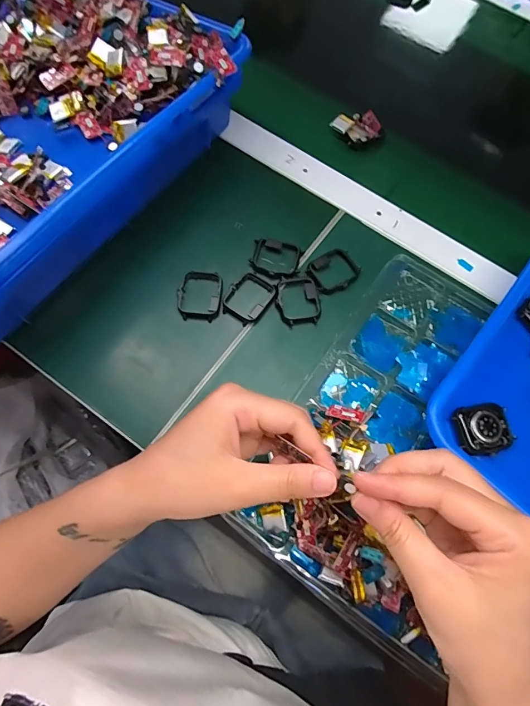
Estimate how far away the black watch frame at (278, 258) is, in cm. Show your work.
Edges: (253, 253), (298, 266)
Actual span ≈ 4.4 cm
Apparent span = sqrt((298 - 253)^2 + (266 - 253)^2) = 47 px
Focal length ≈ 410 px
Distance = focal length * actual span / apparent span = 410 * 4.4 / 47 = 38.4 cm
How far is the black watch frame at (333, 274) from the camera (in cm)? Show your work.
Edges: (315, 284), (351, 257)
Actual span ≈ 4.2 cm
Apparent span = sqrt((351 - 315)^2 + (284 - 257)^2) = 45 px
Distance = focal length * actual span / apparent span = 410 * 4.2 / 45 = 38.3 cm
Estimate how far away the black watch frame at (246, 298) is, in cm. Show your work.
Edges: (262, 278), (235, 318)
Actual span ≈ 4.3 cm
Apparent span = sqrt((262 - 235)^2 + (318 - 278)^2) = 48 px
Distance = focal length * actual span / apparent span = 410 * 4.3 / 48 = 36.7 cm
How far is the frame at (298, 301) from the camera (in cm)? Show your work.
Edges: (298, 276), (298, 325)
Actual span ≈ 4.4 cm
Apparent span = 325 - 276 = 49 px
Distance = focal length * actual span / apparent span = 410 * 4.4 / 49 = 36.8 cm
